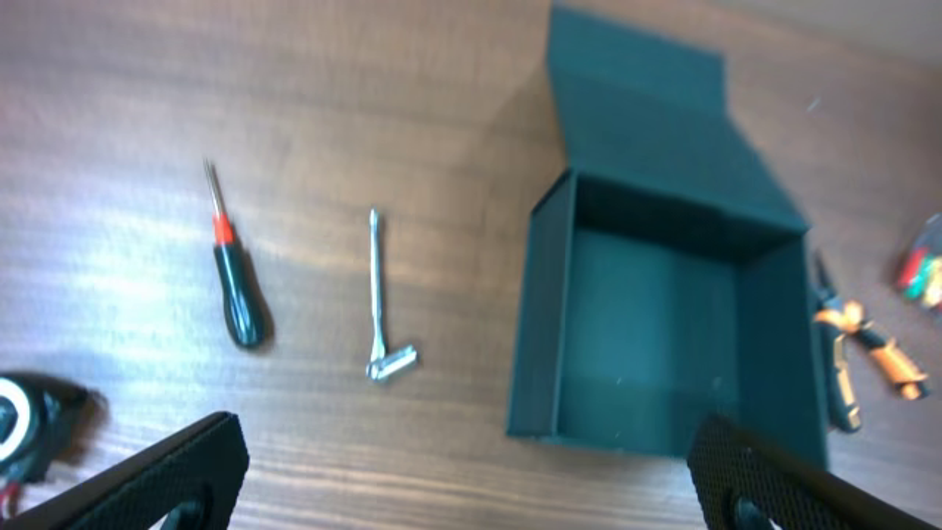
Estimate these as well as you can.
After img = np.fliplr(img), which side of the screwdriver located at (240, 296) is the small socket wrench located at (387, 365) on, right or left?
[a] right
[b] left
b
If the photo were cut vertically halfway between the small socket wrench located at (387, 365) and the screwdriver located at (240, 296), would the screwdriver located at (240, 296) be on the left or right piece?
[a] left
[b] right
a
